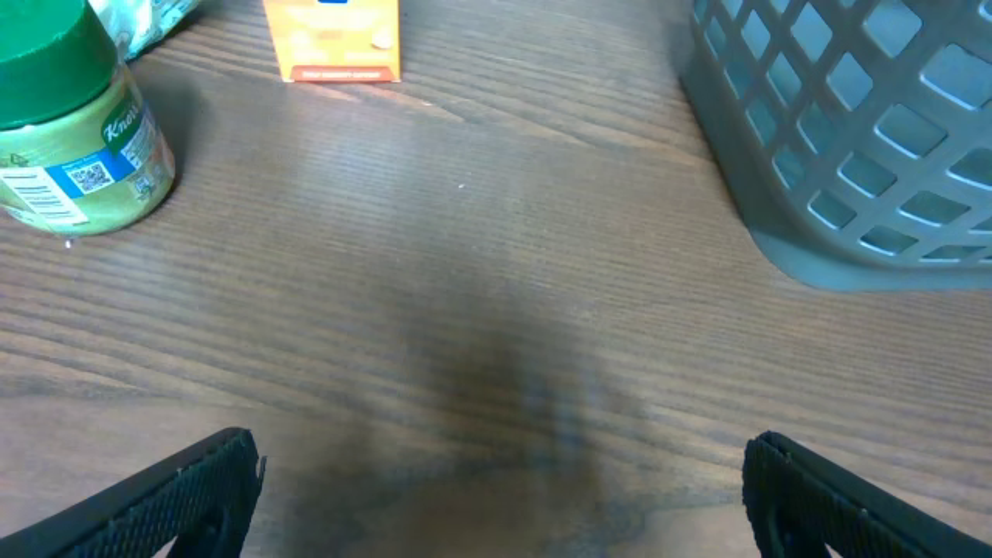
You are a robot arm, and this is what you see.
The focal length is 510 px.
Which object has the smaller distance to the gripper's fingertips, the orange Redoxon box @ (335,36) or the container @ (893,217)?
1: the container 2: the orange Redoxon box
Answer: 1
in this photo, which way does the green-lidded jar have to slide to end up at the container @ (893,217): right or left?
1: right 2: left
Answer: 1
If the green-lidded jar were slid to the orange Redoxon box @ (335,36), which way would it move in the image, down or up?
1: up 2: down
Answer: 1
